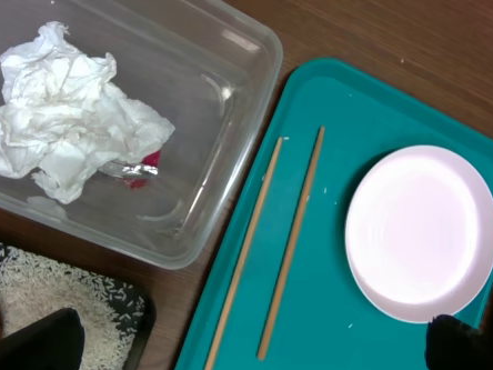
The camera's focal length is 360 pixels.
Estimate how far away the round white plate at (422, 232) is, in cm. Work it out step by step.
Actual size ≈ 18.7 cm
Opposite edges: (421, 146), (421, 322)
Apparent size = 322 - 146 = 176 px
Distance = focal length × actual size / apparent size = 360 × 18.7 / 176 = 38.2 cm
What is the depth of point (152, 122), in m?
0.29
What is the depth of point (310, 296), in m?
0.37
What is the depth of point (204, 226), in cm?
32.4
